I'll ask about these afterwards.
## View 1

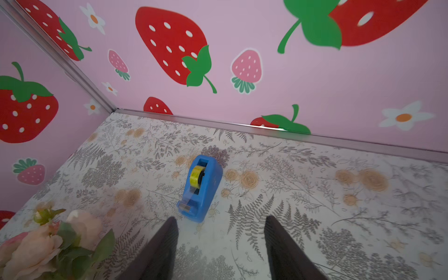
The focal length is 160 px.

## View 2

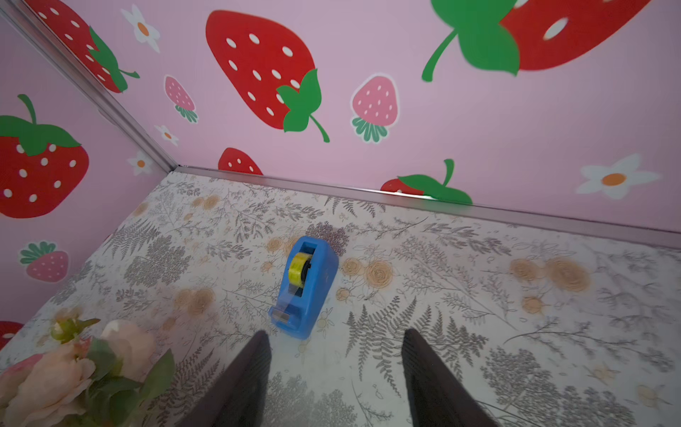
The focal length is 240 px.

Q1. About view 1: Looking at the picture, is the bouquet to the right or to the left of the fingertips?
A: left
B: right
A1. A: left

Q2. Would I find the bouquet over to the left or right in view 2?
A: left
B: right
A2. A: left

